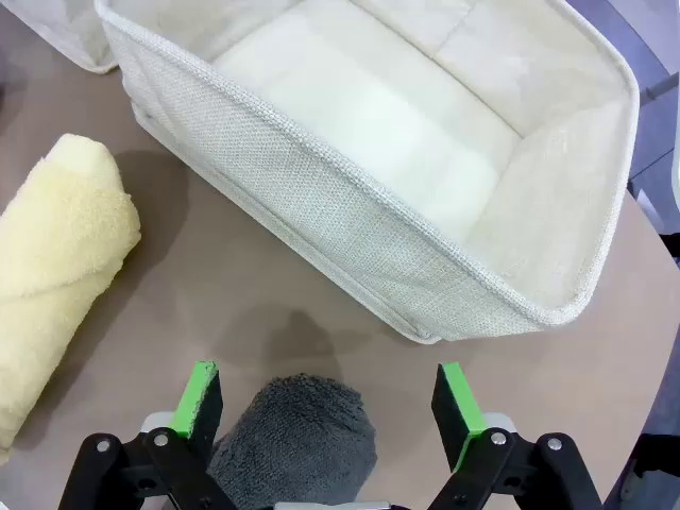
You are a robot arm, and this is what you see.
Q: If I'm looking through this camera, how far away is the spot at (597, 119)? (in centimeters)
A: 20.3 centimeters
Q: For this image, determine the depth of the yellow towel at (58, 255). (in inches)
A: 6.2 inches
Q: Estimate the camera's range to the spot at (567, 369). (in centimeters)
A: 28.0 centimeters
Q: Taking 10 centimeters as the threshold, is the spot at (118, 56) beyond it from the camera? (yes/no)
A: Yes
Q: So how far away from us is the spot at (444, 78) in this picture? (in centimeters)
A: 28.5 centimeters
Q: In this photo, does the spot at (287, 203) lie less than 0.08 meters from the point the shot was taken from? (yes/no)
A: No
